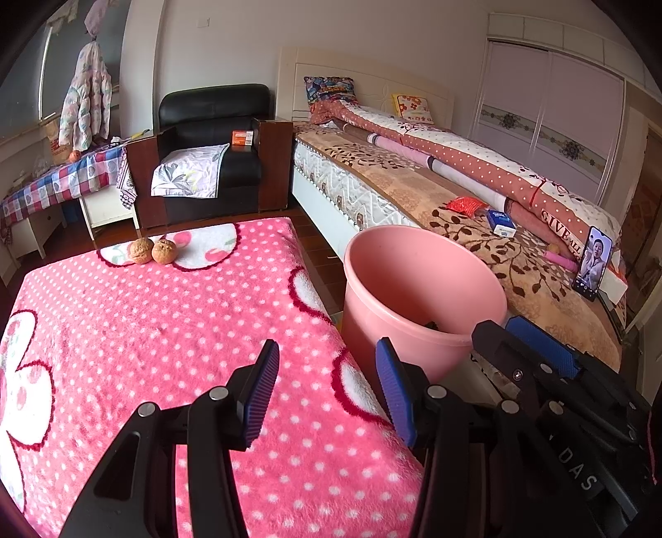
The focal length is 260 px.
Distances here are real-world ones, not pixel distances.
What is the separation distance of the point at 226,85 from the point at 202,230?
178.6cm

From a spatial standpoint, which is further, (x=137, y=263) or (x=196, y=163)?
(x=196, y=163)

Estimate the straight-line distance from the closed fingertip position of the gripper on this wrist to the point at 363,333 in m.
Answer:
0.166

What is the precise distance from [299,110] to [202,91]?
0.740 m

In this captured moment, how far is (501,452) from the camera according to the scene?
4.8cm

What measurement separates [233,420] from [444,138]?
92.3 centimetres

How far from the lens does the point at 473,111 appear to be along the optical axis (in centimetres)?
209.9

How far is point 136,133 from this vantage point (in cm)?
114.2

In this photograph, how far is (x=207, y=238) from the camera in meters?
0.338

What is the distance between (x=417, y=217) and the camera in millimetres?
555

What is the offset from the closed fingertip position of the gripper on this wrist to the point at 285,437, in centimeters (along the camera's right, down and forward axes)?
(-3.3, 8.5, 3.6)

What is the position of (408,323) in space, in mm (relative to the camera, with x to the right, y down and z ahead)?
(73, 39, 224)

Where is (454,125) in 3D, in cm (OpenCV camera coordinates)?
(136.6, -169.6, 216.2)

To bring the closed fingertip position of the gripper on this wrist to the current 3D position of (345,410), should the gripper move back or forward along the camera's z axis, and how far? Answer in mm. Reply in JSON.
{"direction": "forward", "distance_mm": 56}

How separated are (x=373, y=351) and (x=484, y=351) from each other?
0.612 feet

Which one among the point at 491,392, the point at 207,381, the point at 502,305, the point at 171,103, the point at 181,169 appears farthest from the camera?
the point at 171,103

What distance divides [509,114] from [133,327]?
3.259 meters

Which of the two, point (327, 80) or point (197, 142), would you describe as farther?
point (327, 80)

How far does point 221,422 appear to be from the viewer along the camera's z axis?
0.215 feet

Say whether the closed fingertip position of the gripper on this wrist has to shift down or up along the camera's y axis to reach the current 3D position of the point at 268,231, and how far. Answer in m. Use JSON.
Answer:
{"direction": "up", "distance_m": 0.109}

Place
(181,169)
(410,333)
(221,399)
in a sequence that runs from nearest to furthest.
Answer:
(221,399), (410,333), (181,169)

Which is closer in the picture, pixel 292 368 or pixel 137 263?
pixel 292 368

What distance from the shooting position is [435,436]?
0.061 m

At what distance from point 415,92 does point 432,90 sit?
0.717 ft

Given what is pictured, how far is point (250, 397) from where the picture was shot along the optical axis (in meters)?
0.076

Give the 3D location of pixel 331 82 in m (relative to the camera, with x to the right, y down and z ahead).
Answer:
(0.016, -1.442, 1.449)

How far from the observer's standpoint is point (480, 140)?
2.282m
